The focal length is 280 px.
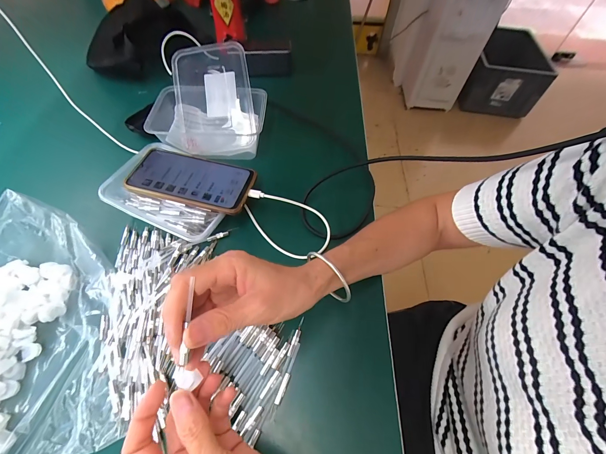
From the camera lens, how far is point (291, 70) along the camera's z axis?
25.15 inches

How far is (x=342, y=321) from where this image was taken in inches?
12.28

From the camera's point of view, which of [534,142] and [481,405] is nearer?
[481,405]

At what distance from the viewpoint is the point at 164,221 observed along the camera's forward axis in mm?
357

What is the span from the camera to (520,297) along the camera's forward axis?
0.27 meters

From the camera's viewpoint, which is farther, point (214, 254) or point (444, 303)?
point (444, 303)

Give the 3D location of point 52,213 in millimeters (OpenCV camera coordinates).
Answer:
(-310, -16, 342)

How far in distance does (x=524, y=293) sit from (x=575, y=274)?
0.06 meters

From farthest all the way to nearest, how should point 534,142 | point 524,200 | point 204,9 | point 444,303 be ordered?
point 534,142 > point 204,9 > point 444,303 > point 524,200

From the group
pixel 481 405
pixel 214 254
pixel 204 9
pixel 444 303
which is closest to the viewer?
pixel 481 405

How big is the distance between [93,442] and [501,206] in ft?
1.46

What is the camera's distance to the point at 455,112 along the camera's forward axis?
1.78 meters

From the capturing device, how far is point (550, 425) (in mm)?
206

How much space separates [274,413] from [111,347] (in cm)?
17.9

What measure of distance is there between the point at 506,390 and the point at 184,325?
0.28 meters

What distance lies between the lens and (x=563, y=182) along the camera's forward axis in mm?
225

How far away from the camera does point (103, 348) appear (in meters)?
0.29

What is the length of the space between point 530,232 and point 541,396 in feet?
0.46

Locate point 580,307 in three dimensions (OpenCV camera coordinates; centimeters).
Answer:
(21.1, 6.1, 21.0)

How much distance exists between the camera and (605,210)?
20.3 centimetres

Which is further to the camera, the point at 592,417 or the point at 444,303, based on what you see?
the point at 444,303

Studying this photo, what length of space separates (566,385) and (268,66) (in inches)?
26.48

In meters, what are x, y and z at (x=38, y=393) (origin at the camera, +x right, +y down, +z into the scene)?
(-0.263, 0.166, 0.274)
